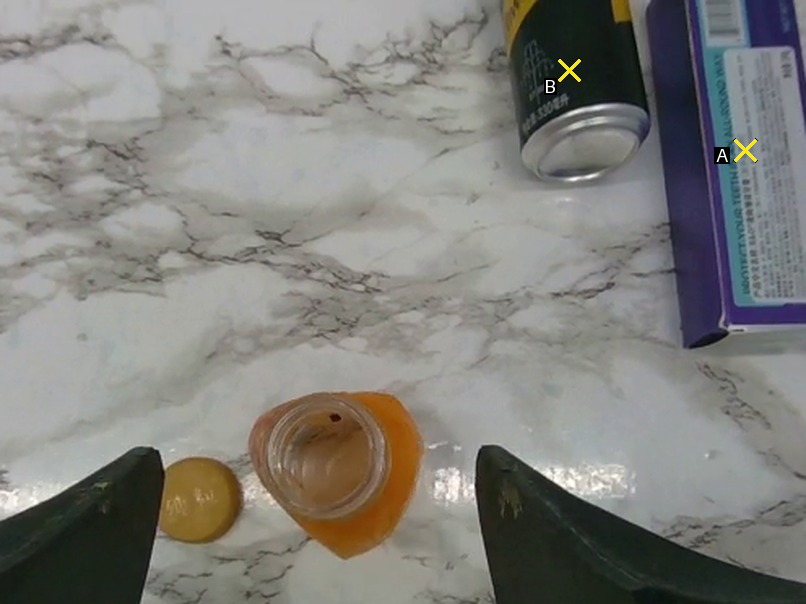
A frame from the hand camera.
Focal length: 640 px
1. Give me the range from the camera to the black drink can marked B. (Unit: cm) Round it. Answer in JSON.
{"value_cm": 27}
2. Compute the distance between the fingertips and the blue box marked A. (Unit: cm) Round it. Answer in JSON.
{"value_cm": 25}
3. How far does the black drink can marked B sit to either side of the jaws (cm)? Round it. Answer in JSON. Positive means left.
{"left_cm": -11}
